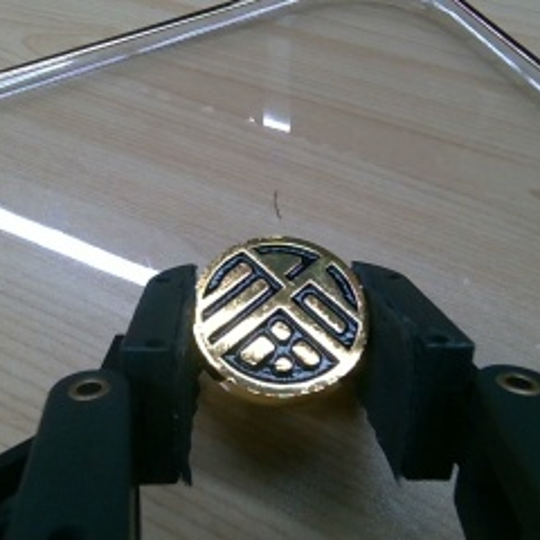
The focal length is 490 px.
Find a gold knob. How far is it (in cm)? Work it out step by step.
Pixel: (280, 331)
Edge pixels: (196, 319), (365, 319)
Size in pixels = 365 - 196 = 169 px
Real size ≈ 3.0 cm
Depth = focal length · real size / size in pixels = 490 · 3.0 / 169 = 8.7 cm
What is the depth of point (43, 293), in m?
0.12
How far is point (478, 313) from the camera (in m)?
0.12
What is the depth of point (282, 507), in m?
0.10
